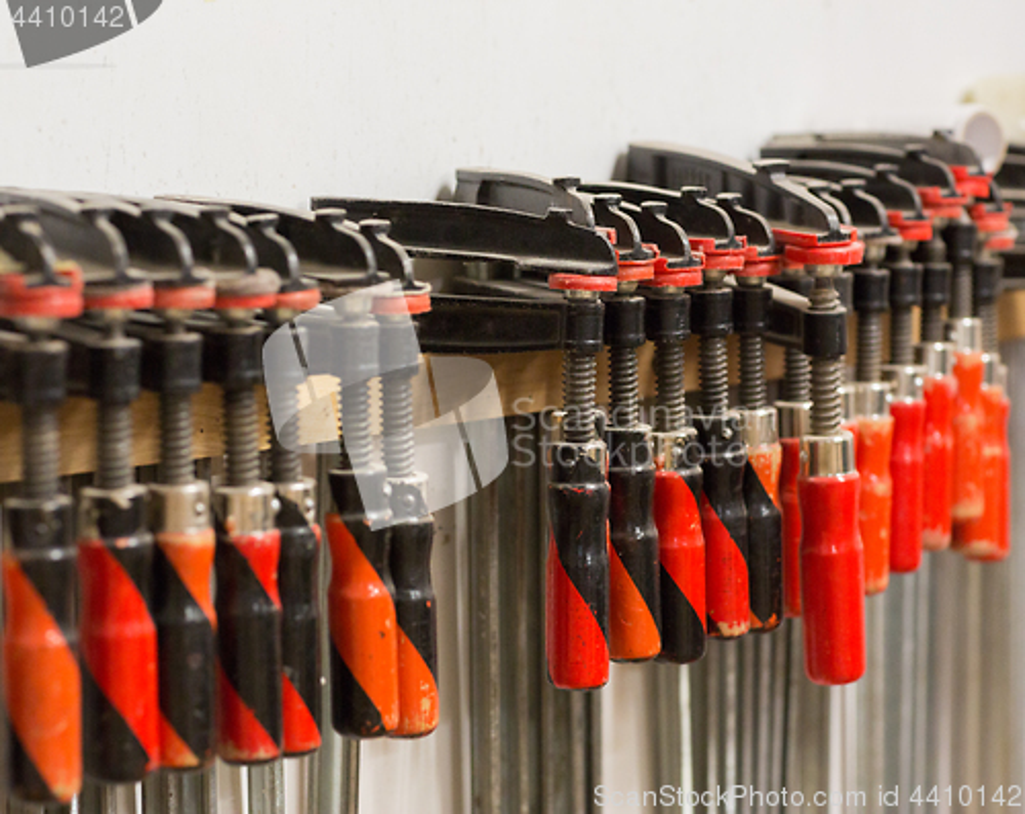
Q1. Before I do anything, I need to know how wide the rubber handle grip seen at [119, 644] is. (in centimetres) Leave out the unit.
A1. 3.0

Q2. Work out how long the red plastic ring seen at [810, 238] is. (in centimetres) Leave out the unit.
A2. 4.1

Q3. Looking at the picture, what's the actual width of the threaded screw rod seen at [825, 365]? (in centimetres) Leave out the unit.
A3. 1.6

Q4. Can you estimate how long the rubber handle grip seen at [119, 644] is? (in centimetres) Leave out the unit.
A4. 11.3

Q5. Where along the depth axis is the metal clamp jaw seen at [751, 187], counting from the camera? (in centimetres) Leave out the unit.
A5. 99.9

Q6. Tell me which of the red plastic ring seen at [810, 238] and the rubber handle grip seen at [119, 644] sits nearer to the lens.
A6. rubber handle grip

